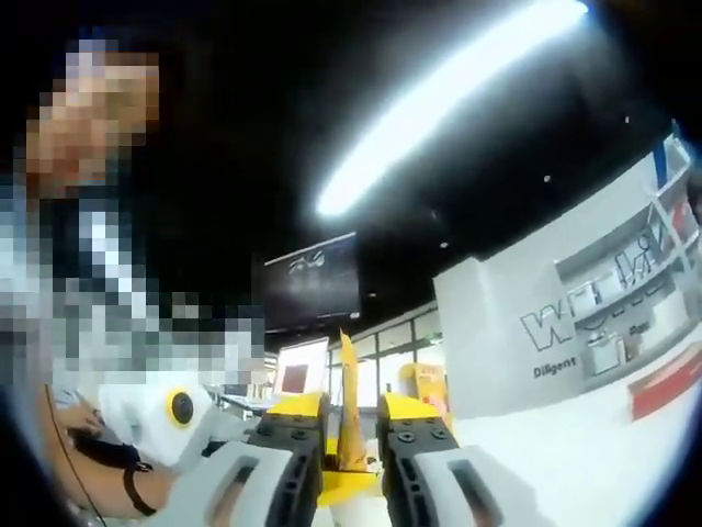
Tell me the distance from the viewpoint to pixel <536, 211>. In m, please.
2.238
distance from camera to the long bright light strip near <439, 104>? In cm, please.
120.4
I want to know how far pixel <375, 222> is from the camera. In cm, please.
252.8
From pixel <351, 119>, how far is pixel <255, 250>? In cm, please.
185.1
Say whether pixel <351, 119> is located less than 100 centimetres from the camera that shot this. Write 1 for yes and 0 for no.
0
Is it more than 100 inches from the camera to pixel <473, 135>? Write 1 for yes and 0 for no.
0
